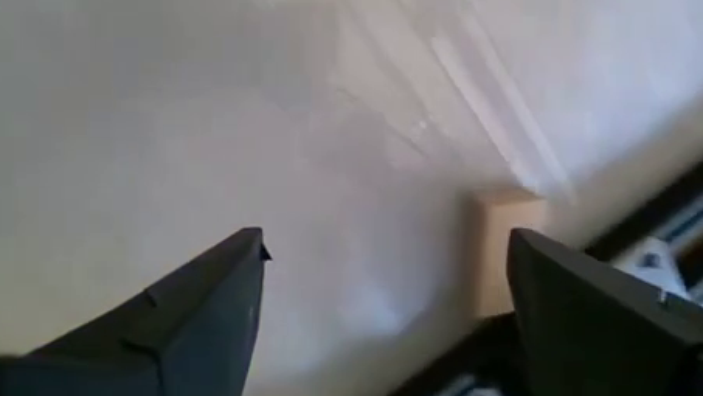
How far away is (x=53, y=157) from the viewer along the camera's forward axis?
186mm

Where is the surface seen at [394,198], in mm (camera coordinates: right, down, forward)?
(20, 0, 233)

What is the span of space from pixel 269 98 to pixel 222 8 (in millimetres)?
38

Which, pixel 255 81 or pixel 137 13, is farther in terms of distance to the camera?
pixel 255 81

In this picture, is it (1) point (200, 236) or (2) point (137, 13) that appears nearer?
(2) point (137, 13)

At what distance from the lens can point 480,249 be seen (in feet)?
0.829

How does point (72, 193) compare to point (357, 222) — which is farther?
point (357, 222)

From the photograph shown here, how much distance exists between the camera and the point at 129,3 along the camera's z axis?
0.171 meters

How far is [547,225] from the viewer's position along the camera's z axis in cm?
26.4

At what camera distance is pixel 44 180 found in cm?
18.8

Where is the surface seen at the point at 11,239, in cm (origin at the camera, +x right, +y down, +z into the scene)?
(-13.4, 1.6, 19.4)

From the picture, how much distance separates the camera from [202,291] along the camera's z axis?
73 millimetres

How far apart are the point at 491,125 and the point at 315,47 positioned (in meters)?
0.089

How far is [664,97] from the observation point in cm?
25.1

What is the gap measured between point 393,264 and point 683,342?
186 mm

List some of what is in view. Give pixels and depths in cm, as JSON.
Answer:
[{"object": "tan block", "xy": [494, 258], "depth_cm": 24.9}]

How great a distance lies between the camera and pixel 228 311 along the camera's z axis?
0.262 feet
